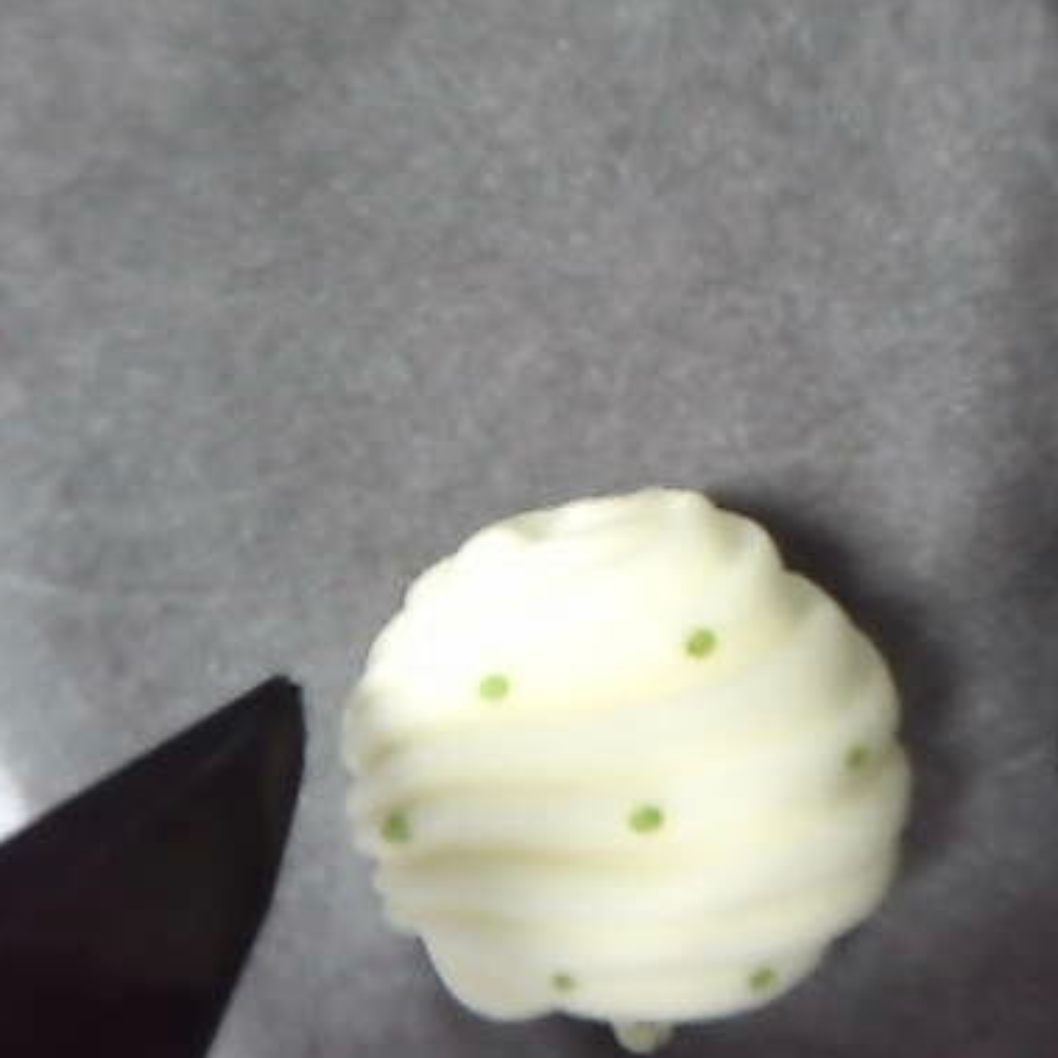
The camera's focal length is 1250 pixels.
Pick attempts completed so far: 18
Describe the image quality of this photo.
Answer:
The photo is somewhat blurry and soft, with little fine detail.
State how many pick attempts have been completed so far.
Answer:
18 pick attempts
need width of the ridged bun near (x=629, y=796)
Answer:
0.053 m
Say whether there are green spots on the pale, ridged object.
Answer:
Yes, the pale, ridged object has several green spots on it.
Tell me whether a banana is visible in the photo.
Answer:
No, there is no banana in the photo.
